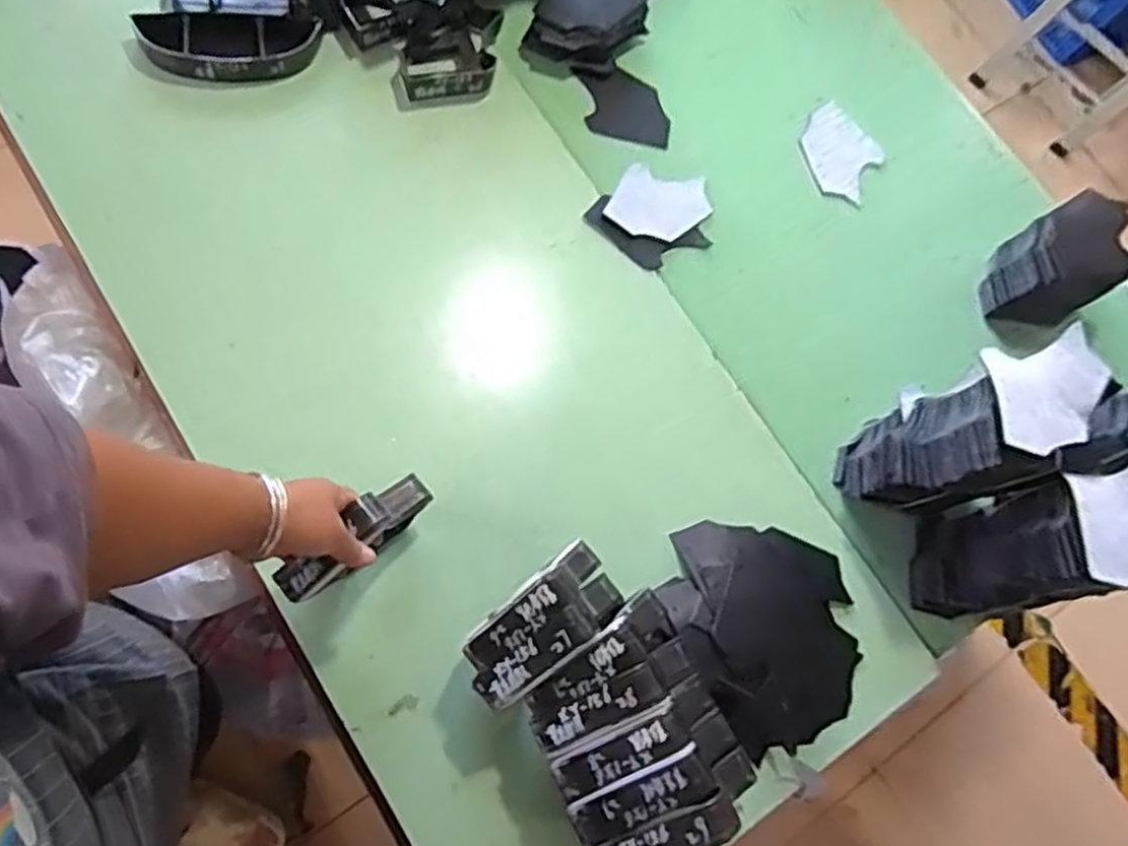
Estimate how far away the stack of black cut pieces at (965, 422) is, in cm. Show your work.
Edges: (833, 479), (1113, 376)
Physical size ≈ 28.9 cm
Size in pixels = √((1113 - 833)² + (479 - 376)²) = 298 px
Focal length ≈ 770 px
Depth = focal length · physical size / size in pixels = 770 · 28.9 / 298 = 74.7 cm
